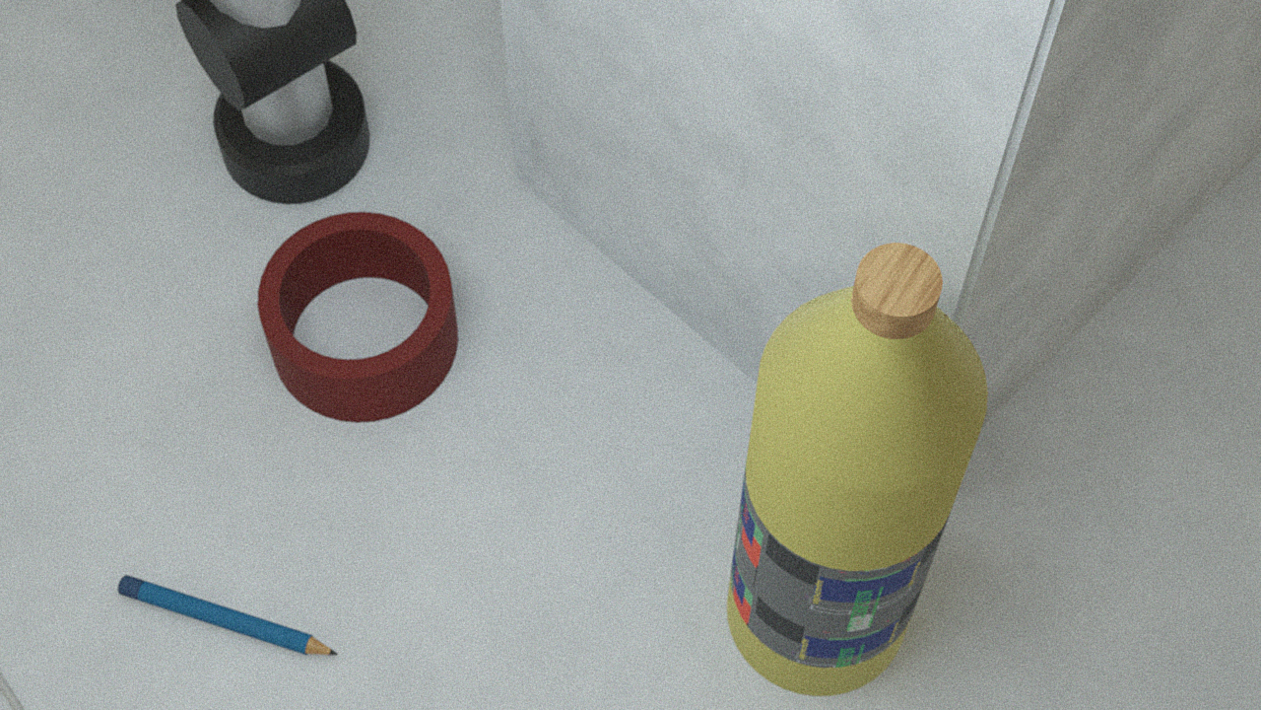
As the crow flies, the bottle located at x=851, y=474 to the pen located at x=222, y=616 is 0.359 m.
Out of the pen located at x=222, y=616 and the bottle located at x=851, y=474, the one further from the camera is the pen.
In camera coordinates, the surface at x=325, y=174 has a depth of 1.033 m.
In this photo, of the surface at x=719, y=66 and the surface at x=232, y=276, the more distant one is the surface at x=232, y=276.
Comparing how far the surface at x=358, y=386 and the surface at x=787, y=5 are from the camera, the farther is the surface at x=358, y=386.
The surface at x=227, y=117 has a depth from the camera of 1.037 m.
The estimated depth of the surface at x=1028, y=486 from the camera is 0.973 m.
